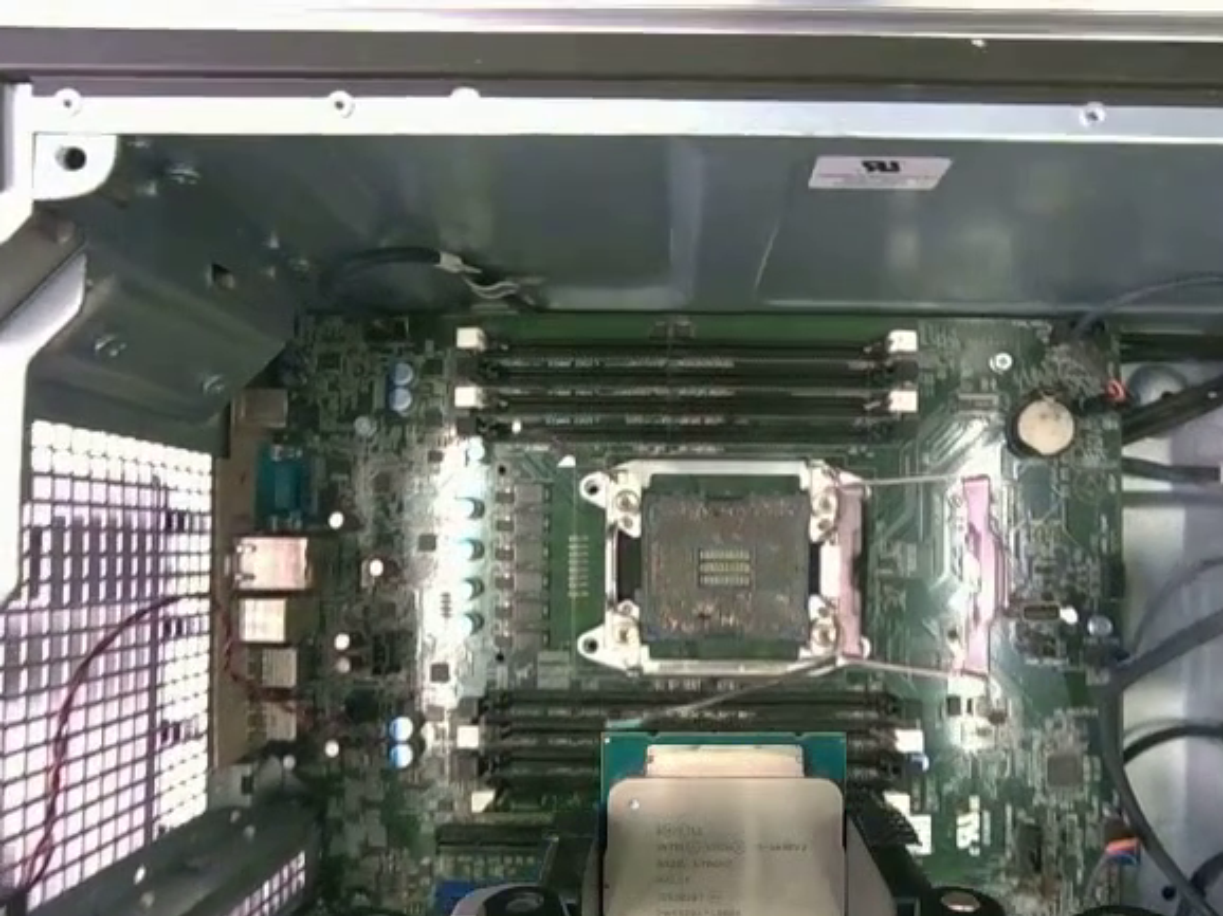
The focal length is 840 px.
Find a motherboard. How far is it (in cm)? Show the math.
Pixel: (995, 637)
Edge pixels: (241, 615), (1119, 621)
Apparent span = √((1119 − 241)² + (621 − 615)²) = 878 px
Actual span ≈ 30.2 cm
Depth = focal length × actual span ÷ apparent span = 840 × 30.2 ÷ 878 = 28.9 cm
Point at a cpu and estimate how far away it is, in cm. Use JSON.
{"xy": [720, 891], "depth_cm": 15.1}
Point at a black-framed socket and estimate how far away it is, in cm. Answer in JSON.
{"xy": [720, 568], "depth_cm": 29.7}
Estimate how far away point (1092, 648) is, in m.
0.30
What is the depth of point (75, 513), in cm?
19.9
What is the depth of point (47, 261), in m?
0.16
